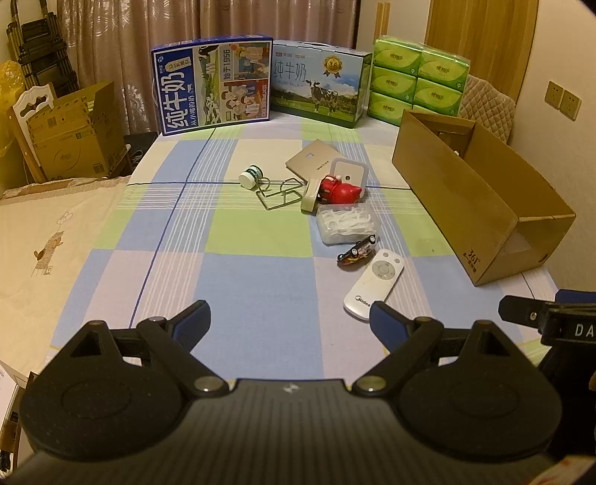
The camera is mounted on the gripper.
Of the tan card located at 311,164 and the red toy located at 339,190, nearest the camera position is the red toy.
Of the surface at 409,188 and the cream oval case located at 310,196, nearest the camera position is the cream oval case located at 310,196.
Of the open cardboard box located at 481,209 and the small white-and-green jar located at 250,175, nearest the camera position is the open cardboard box.
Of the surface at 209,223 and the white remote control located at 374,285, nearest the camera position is the white remote control located at 374,285.
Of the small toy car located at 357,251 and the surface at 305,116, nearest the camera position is the small toy car located at 357,251.
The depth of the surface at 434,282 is 34 cm.
